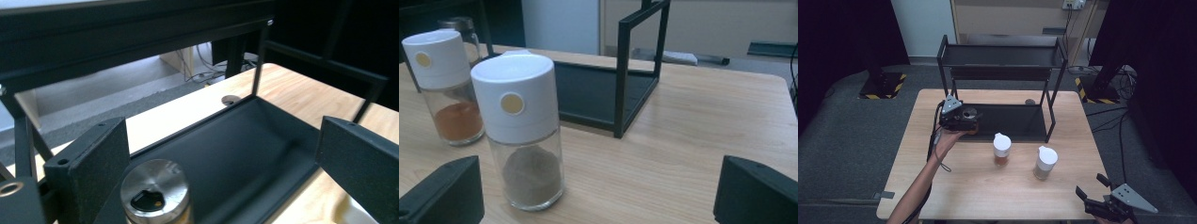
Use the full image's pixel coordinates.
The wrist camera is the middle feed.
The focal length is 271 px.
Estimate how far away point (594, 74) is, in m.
0.53
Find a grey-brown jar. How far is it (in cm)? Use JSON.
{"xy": [524, 133], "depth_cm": 20.6}
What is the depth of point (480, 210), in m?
0.10
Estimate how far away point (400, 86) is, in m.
0.55
